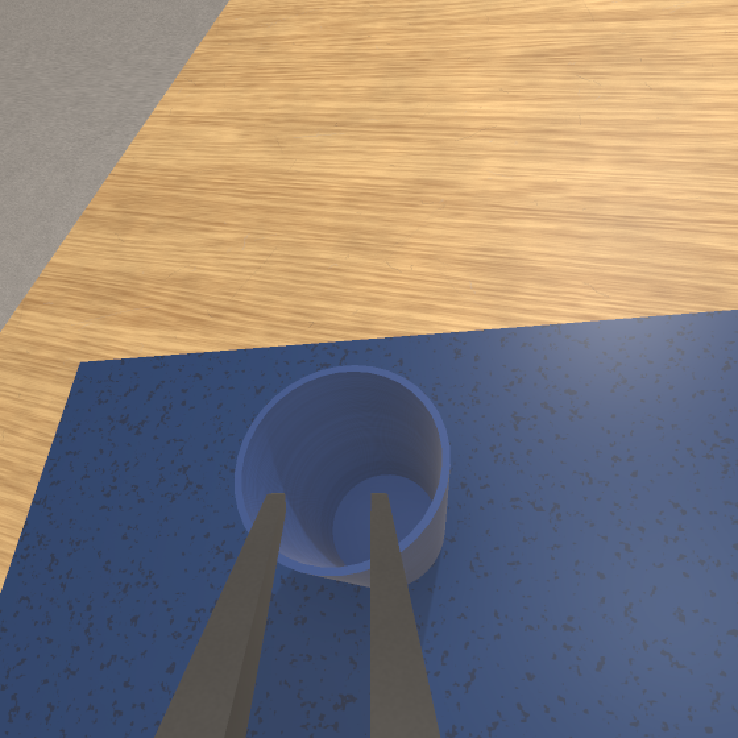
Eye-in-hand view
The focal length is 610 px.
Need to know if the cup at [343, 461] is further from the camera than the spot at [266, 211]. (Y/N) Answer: N
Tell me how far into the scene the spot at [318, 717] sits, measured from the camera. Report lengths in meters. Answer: Around 0.268 m.
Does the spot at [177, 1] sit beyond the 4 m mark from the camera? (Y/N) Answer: N
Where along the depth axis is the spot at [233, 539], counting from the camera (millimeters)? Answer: The depth is 319 mm.
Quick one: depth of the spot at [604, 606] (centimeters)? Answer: It's roughly 26.4 cm from the lens.
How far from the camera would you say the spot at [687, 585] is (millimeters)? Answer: The spot at [687, 585] sits about 261 mm away.
